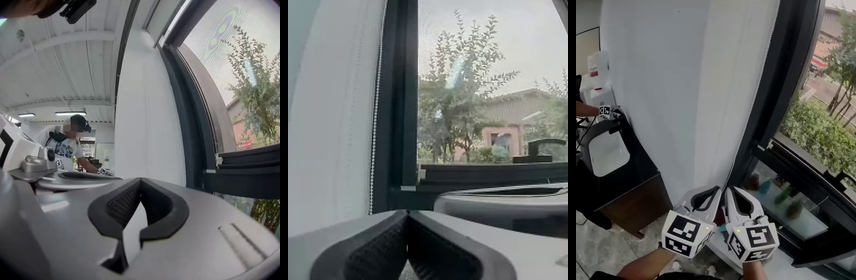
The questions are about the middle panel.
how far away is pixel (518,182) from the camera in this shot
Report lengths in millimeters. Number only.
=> 363
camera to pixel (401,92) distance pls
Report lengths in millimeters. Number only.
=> 374
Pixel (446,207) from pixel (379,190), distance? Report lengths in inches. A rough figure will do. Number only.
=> 9
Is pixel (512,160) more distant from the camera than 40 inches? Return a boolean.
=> false
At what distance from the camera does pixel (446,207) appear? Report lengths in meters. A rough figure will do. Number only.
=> 0.11
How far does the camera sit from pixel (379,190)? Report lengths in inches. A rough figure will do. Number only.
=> 12
